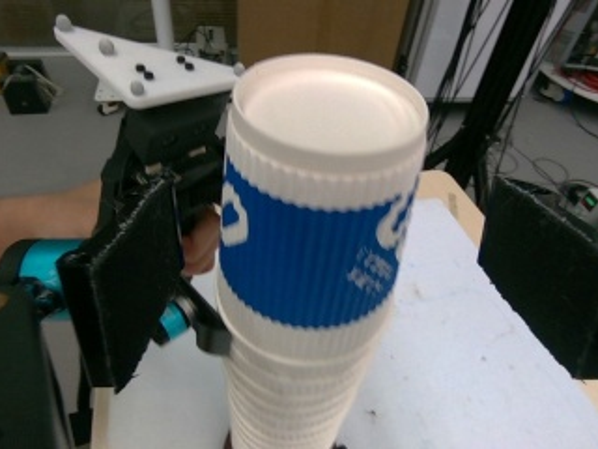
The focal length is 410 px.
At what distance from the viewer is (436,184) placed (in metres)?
0.724

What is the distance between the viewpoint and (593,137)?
90.66 inches

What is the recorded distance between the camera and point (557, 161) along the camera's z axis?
207.7cm

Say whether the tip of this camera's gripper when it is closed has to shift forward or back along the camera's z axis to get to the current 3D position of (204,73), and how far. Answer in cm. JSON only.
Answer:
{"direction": "forward", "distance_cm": 8.3}

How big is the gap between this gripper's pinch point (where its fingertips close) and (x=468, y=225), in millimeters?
600

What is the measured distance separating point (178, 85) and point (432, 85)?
7.303 feet

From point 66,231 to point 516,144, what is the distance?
7.711 feet

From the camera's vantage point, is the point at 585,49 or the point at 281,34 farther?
the point at 585,49

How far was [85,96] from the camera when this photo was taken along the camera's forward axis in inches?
79.62

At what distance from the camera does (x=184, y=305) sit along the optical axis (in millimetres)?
172

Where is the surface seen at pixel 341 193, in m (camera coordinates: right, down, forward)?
(0.011, -0.008, 0.105)

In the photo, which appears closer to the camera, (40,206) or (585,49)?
(40,206)

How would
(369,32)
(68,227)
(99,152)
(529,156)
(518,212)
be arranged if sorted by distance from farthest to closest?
(529,156) → (369,32) → (99,152) → (68,227) → (518,212)

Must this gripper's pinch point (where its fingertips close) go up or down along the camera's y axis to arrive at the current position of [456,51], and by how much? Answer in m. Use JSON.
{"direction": "up", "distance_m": 0.539}

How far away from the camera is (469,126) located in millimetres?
1428

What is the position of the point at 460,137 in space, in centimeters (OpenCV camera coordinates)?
(58.8, -31.6, 147.2)

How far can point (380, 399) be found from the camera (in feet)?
1.417

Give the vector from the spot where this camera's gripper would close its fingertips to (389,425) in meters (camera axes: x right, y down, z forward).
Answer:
(0.084, 0.199, 0.301)

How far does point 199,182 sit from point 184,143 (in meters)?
0.023

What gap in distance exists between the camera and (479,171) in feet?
4.870

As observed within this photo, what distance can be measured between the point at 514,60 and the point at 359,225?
55.27 inches

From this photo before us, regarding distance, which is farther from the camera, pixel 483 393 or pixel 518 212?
pixel 483 393

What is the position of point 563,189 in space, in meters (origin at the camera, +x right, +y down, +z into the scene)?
(1.251, -0.164, 1.909)

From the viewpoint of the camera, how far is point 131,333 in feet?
0.253

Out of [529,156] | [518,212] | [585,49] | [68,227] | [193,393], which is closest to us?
[518,212]

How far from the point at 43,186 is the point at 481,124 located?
1615 millimetres
